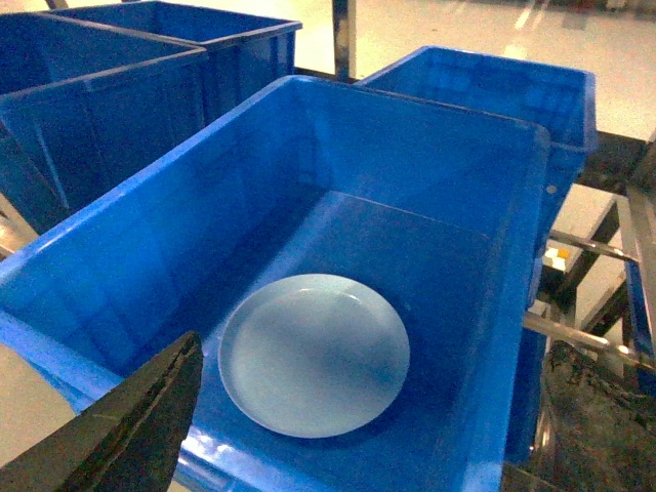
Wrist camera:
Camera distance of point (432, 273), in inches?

~20.1 in

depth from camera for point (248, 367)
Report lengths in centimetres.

~40.2 cm

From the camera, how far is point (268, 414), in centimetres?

~36.6 cm

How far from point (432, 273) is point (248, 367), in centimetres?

~24.9 cm

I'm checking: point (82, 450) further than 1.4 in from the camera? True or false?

True

